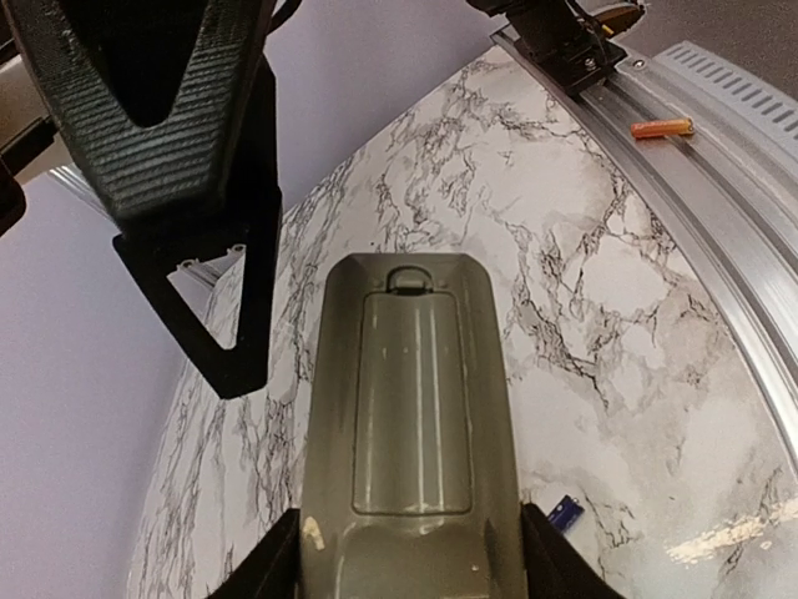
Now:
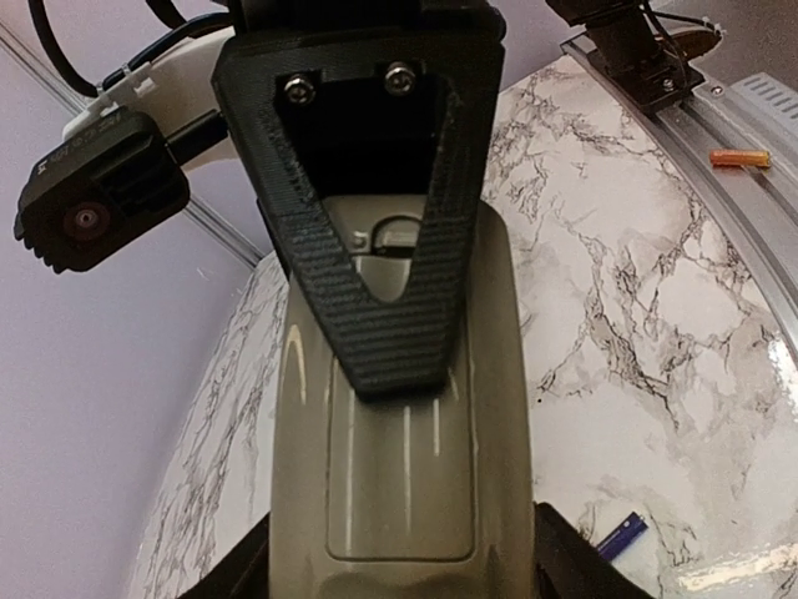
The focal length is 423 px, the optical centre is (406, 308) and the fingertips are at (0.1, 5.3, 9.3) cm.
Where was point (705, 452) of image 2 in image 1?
[636, 429]
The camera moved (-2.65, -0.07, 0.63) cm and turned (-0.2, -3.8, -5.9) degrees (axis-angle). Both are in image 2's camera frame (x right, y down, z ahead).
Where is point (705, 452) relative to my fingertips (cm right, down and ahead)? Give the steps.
Match in image 1: (636, 429)
Lens distortion: too large to triangulate
Depth by eye ≈ 14.3 cm
Right of the camera ≈ 12.8 cm
Down from the camera ≈ 6.2 cm
Offset = (right, down, depth) - fingertips = (12.8, 6.2, 14.3) - (0.1, 5.3, 9.3) = (12.7, 0.9, 5.0) cm
Would the fingertips close on that exact spot? no
